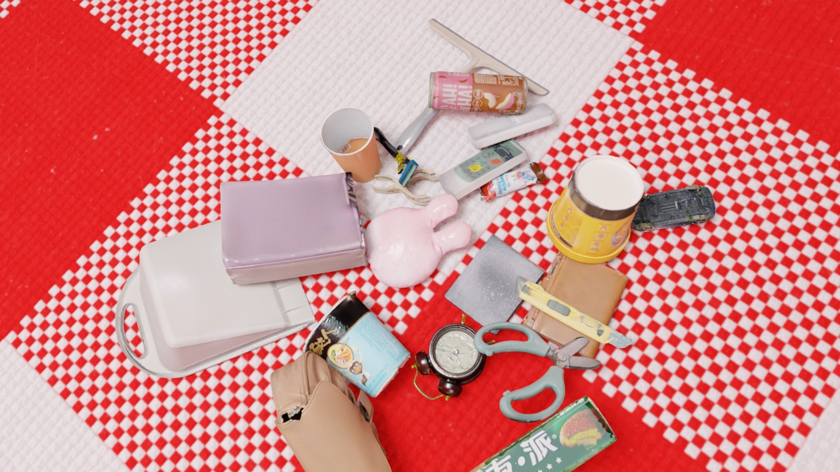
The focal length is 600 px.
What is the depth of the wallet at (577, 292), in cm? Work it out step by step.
Edge pixels: (594, 264), (559, 346)
Actual size parallel to the image plane: about 12.5 cm
Size in the image = sqrt((594 - 559)^2 + (346 - 264)^2) = 89 px
Distance from the camera = focal length * actual size / size in the image = 600 * 12.5 / 89 = 84.3 cm
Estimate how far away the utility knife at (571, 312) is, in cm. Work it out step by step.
Edge pixels: (516, 284), (625, 347)
Actual size parallel to the image plane: about 17.2 cm
Size in the image = sqrt((625 - 516)^2 + (347 - 284)^2) = 126 px
Distance from the camera = focal length * actual size / size in the image = 600 * 17.2 / 126 = 81.9 cm
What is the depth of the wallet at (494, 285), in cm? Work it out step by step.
Edge pixels: (519, 253), (471, 317)
Actual size parallel to the image plane: about 11.8 cm
Size in the image = sqrt((519 - 471)^2 + (317 - 253)^2) = 80 px
Distance from the camera = focal length * actual size / size in the image = 600 * 11.8 / 80 = 88.5 cm
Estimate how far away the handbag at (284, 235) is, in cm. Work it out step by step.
Edge pixels: (221, 230), (362, 230)
Actual size parallel to the image plane: about 20.7 cm
Size in the image = 362 - 221 = 141 px
Distance from the camera = focal length * actual size / size in the image = 600 * 20.7 / 141 = 88.1 cm
